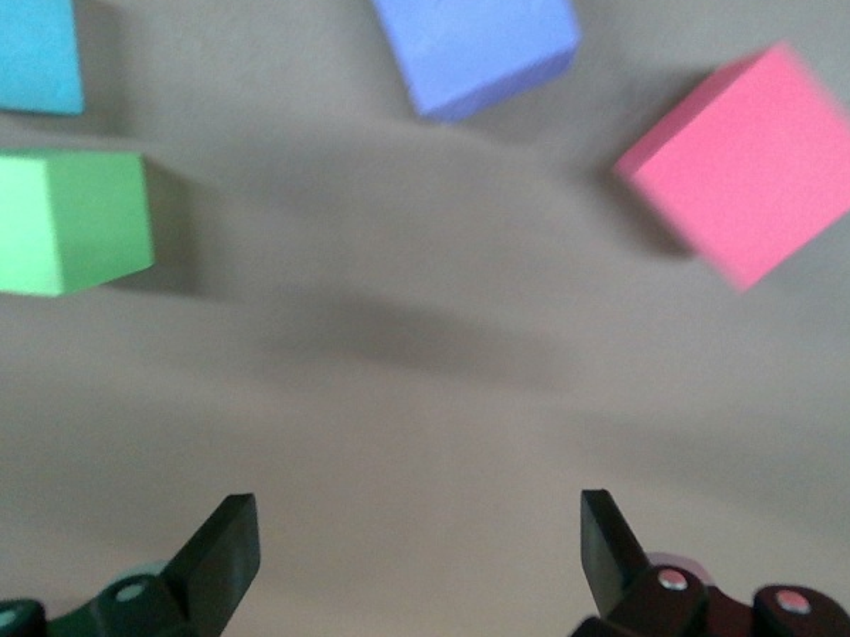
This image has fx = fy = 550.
To carry something from the pink block near (758,161) over to the green block near (74,207), which direction in the camera image does the arm travel, right or left?
Answer: Left.
To bring the pink block near (758,161) to the middle of the view, should the image content be dragged left or right?
Answer: Left.
To keep clear of the green block near (74,207), should the operator jog the gripper to the left or right, as seen in the camera image?
Answer: Right.
